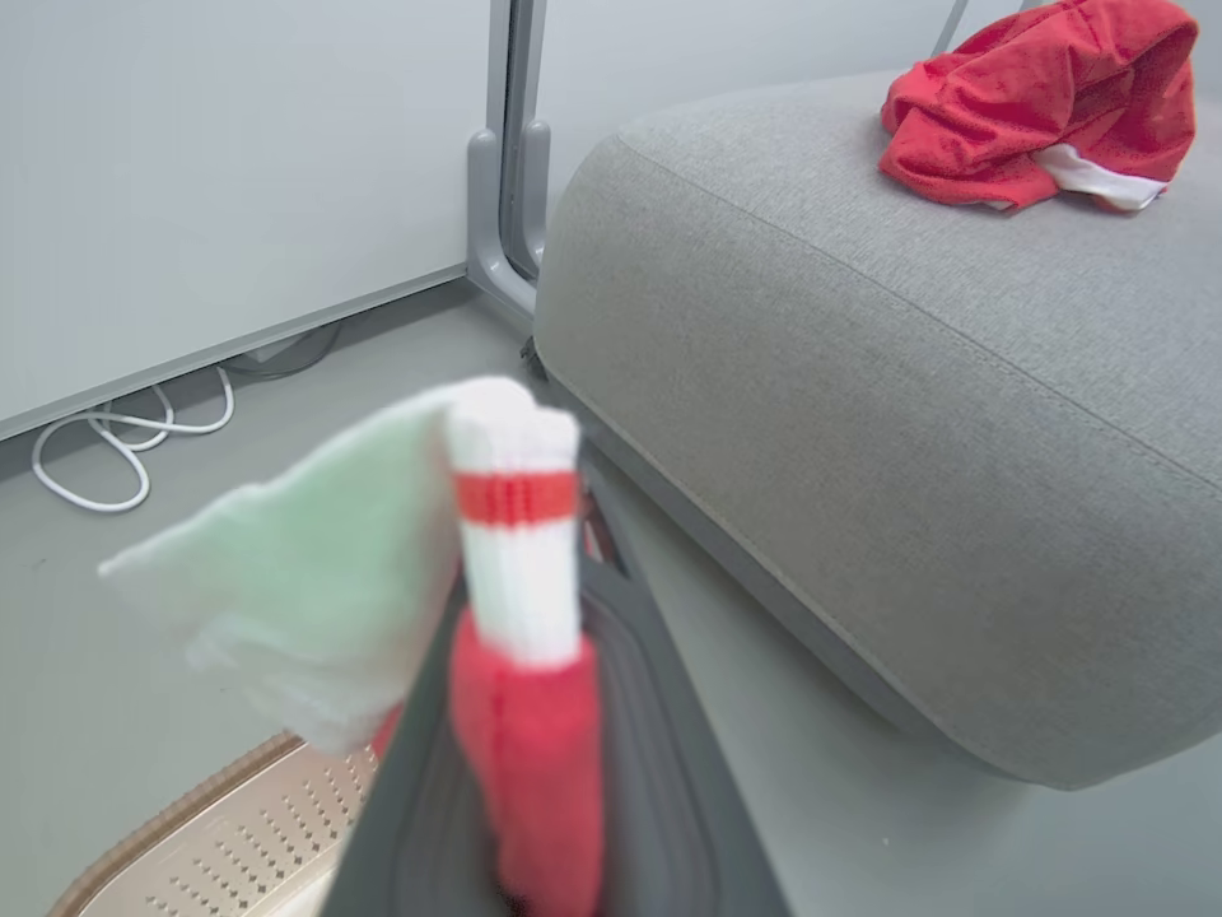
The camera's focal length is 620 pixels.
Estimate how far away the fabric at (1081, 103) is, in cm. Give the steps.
True size ≈ 17.5 cm
Edges: (887, 99), (1192, 106)
Apparent size = √((1192 - 887)² + (106 - 99)²) = 305 px
Depth = focal length · true size / apparent size = 620 · 17.5 / 305 = 35.6 cm
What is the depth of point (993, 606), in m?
0.329
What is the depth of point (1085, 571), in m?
0.291
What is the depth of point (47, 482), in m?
0.581
